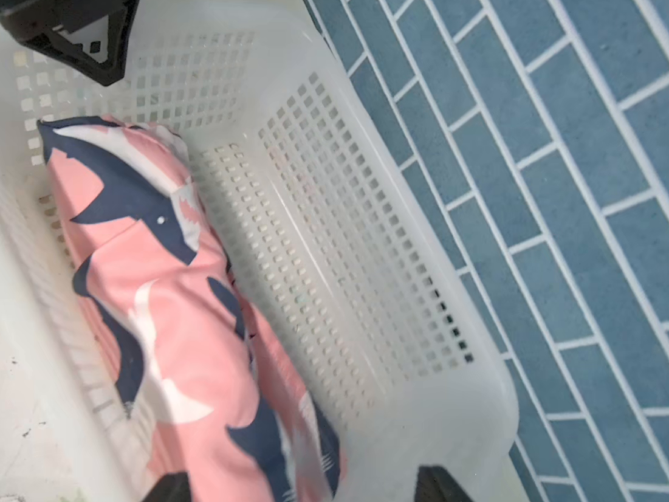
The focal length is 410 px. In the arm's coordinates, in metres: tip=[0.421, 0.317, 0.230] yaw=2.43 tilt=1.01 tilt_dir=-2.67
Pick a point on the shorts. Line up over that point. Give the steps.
Shorts: pixel (183, 328)
Going straight down, the gripper lands at: (115, 461)
Offset right in the picture ~ 0.007 m
Offset up in the picture ~ 0.061 m
Picture right, in the arm's axes = (cos(yaw), sin(yaw)) = (cos(2.43), sin(2.43)) = (-0.757, 0.653)
Picture up, in the arm's axes = (-sin(yaw), cos(yaw)) = (-0.653, -0.757)
Move = offset right * picture right + offset up * picture up = 0.007 * (-0.757, 0.653) + 0.061 * (-0.653, -0.757) = (-0.045, -0.042) m
Goal = tip + move = (0.421, 0.317) + (-0.045, -0.042) = (0.376, 0.275) m
Distance to move = sqrt((-0.045)**2 + (-0.042)**2) = 0.062 m
Already lined up (within 0.02 m)? 0.062 >= 0.02, so no
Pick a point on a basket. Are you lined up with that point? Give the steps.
Basket: pixel (429, 315)
Going straight down, the gripper lands at: (115, 461)
Offset right in the picture ~ 0.193 m
Offset up in the picture ~ 0.095 m
Picture right, in the arm's axes = (cos(yaw), sin(yaw)) = (cos(2.43), sin(2.43)) = (-0.757, 0.653)
Picture up, in the arm's axes = (-sin(yaw), cos(yaw)) = (-0.653, -0.757)
Move = offset right * picture right + offset up * picture up = 0.193 * (-0.757, 0.653) + 0.095 * (-0.653, -0.757) = (-0.208, 0.054) m
Goal = tip + move = (0.421, 0.317) + (-0.208, 0.054) = (0.213, 0.371) m
Distance to move = sqrt((-0.208)**2 + 0.054**2) = 0.215 m
Lined up (within 0.02 m)? 0.215 >= 0.02, so no
